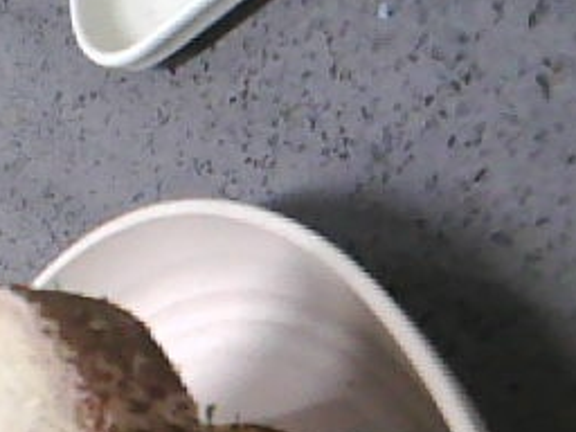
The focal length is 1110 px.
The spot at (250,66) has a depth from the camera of 25.8 centimetres.
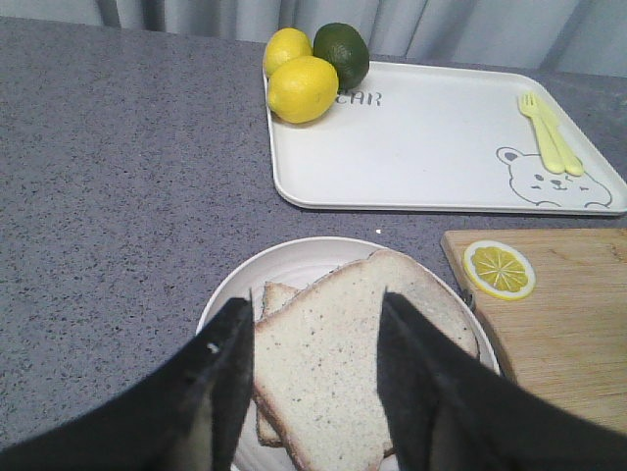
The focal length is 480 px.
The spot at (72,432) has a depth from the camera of 6.4 centimetres.
